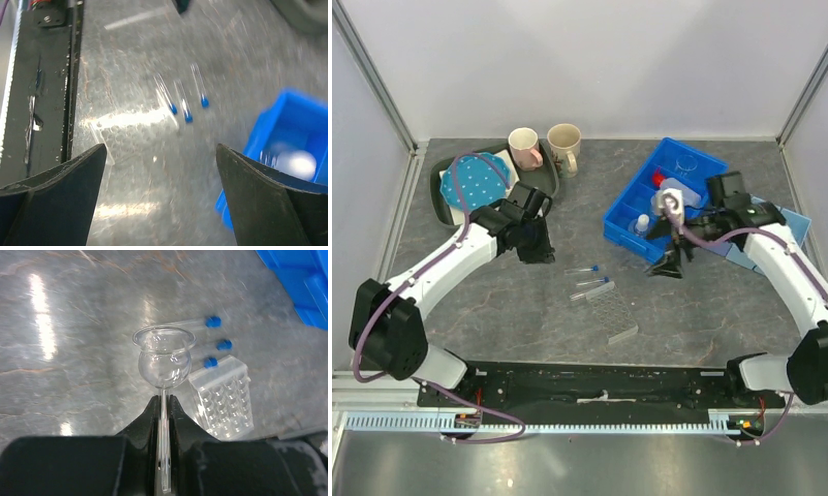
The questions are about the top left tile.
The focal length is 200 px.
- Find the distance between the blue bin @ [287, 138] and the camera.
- approx. 33.2 cm
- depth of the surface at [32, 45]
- approx. 41.8 cm
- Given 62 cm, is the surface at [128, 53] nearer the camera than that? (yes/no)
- yes
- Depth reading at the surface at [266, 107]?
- approx. 35.4 cm
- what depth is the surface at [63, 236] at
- approx. 8.8 cm
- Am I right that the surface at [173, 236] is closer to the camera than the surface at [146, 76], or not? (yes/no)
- yes
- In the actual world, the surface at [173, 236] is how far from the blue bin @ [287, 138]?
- approx. 24.6 cm
